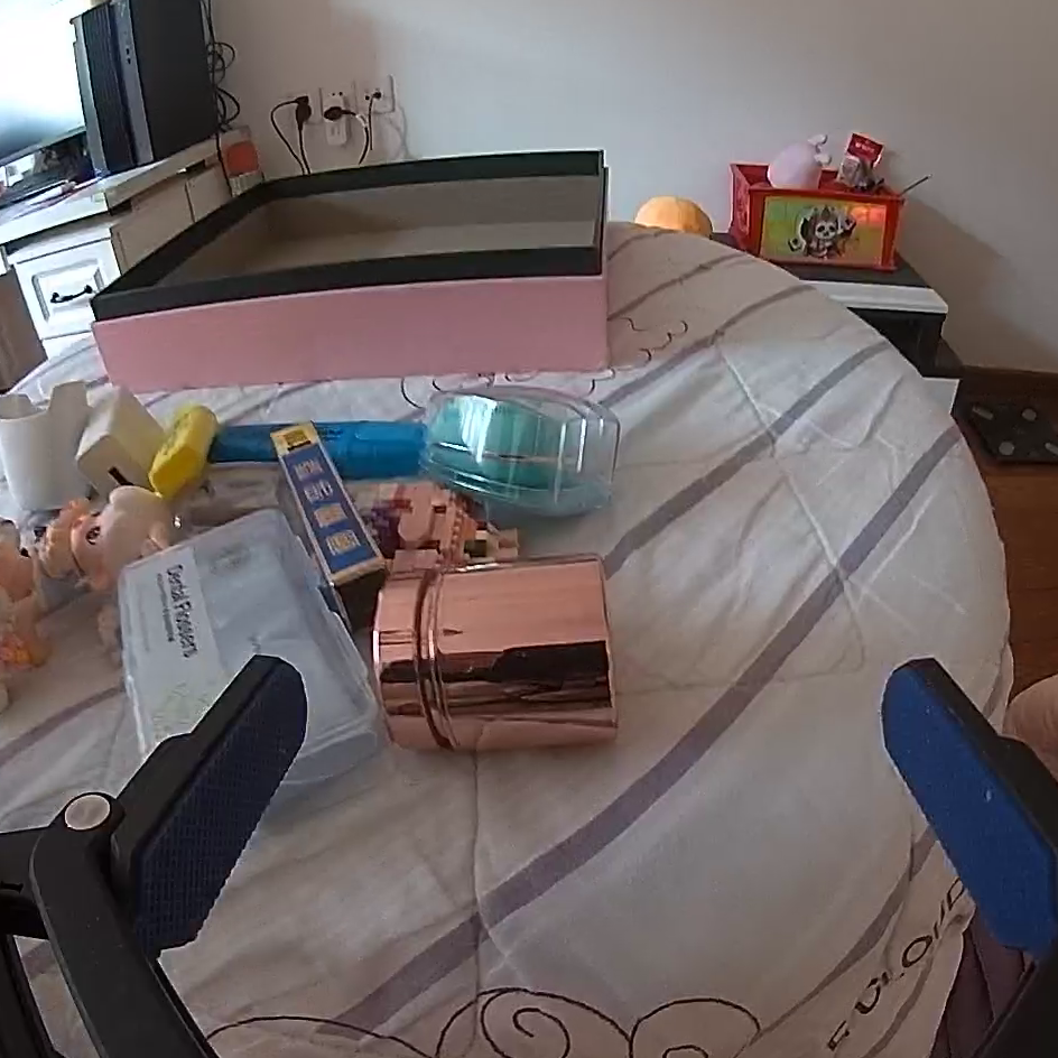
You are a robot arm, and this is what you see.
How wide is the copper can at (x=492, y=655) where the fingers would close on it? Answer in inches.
2.0 in
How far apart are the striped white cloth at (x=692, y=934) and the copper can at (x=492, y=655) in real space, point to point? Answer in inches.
3.0 in
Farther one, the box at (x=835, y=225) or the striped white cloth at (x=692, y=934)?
The box
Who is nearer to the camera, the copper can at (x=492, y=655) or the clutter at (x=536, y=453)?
The copper can
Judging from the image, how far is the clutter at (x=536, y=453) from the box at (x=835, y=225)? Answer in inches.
49.0 in
